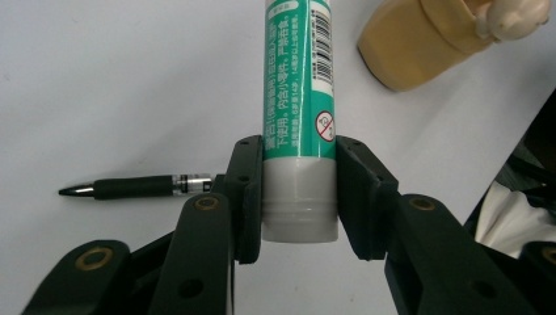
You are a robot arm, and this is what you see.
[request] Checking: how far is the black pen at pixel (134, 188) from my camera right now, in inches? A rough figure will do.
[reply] 6in.
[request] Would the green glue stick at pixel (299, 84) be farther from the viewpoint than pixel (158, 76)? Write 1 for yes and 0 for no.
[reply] 0
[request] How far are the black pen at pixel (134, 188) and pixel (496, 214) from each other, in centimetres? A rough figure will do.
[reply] 32cm.
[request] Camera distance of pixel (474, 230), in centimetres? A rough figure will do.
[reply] 26cm.
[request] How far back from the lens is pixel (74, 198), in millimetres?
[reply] 147mm.
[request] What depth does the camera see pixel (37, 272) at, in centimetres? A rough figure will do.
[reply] 14cm.
